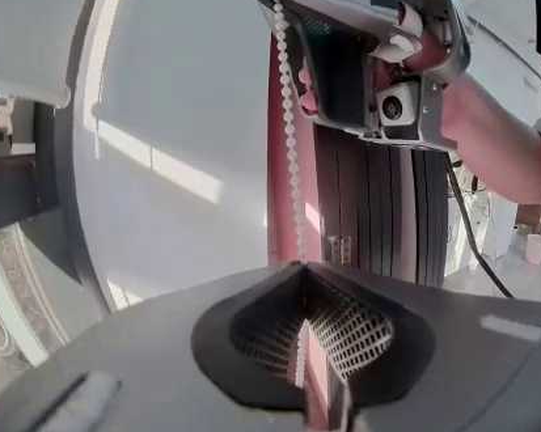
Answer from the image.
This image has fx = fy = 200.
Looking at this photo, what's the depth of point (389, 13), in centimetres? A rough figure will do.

6 centimetres

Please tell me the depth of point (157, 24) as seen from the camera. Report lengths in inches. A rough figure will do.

6 inches

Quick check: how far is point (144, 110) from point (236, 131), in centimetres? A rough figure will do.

11 centimetres

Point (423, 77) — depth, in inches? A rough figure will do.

3 inches

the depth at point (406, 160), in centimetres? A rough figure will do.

39 centimetres

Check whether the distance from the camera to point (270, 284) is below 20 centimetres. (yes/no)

yes

